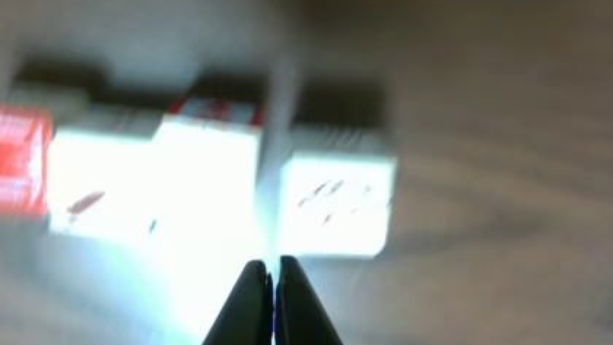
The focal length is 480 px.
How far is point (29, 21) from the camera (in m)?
0.158
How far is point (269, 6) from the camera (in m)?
0.154
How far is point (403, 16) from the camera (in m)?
0.154
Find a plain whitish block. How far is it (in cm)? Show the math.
Position in the image: (337, 171)
Endpoints: (282, 189), (392, 193)
Apparent size = sqrt((392 - 282)**2 + (193 - 189)**2) = 110 px
Actual size ~ 3.2 cm
Depth = focal length * actual size / apparent size = 480 * 3.2 / 110 = 14.0 cm
